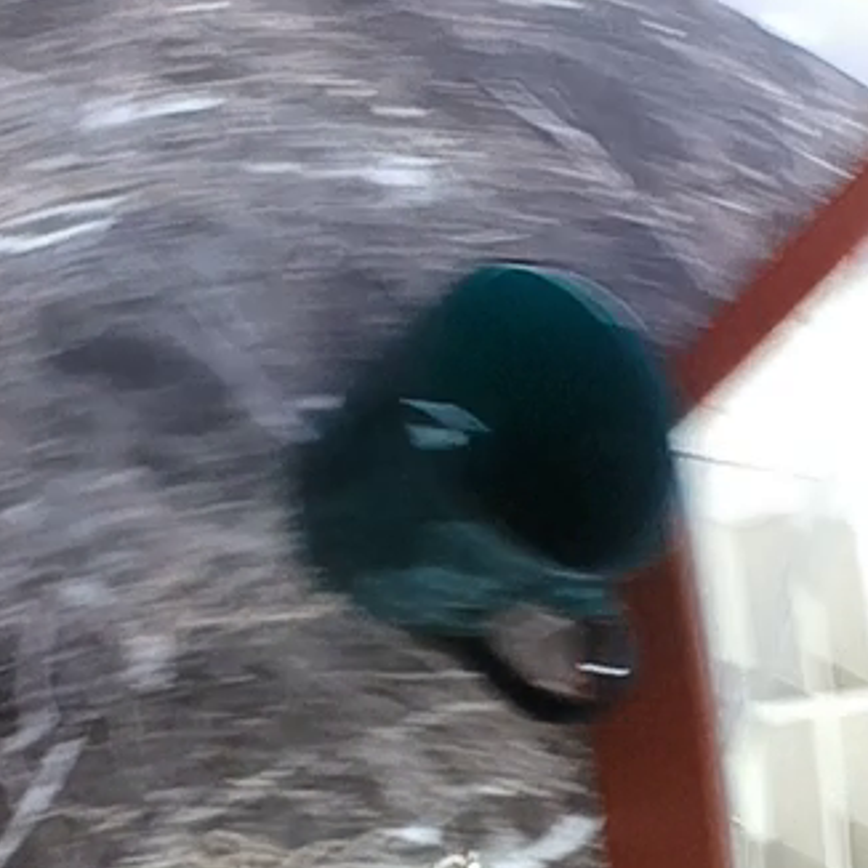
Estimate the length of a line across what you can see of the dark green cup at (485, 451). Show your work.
True size: about 8.8 cm
Edges: (362, 373), (653, 557)
Size in pixels = sqrt((653 - 362)^2 + (557 - 373)^2) = 344 px
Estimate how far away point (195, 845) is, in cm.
22.9
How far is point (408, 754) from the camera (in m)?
0.271
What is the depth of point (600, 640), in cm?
23.2
